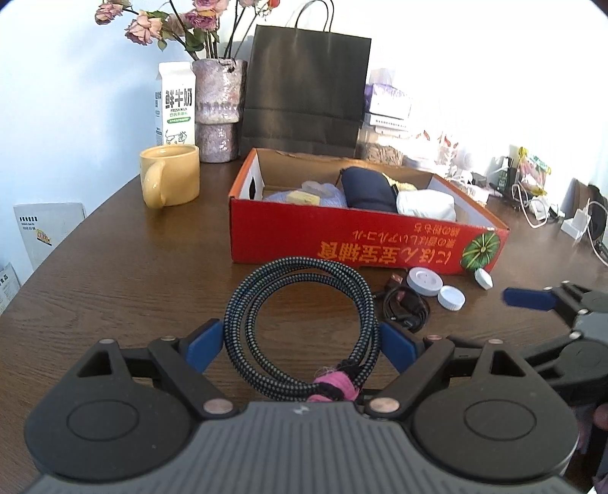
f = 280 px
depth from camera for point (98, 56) 0.489 m
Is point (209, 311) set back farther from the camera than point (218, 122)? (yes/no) No
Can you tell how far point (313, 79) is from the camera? 0.526 m
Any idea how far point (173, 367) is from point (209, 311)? 0.159 m
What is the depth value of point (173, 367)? 0.073 m
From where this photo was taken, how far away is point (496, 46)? 0.537 m
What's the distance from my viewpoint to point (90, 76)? 0.517 m
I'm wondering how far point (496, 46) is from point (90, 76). 1.210 m
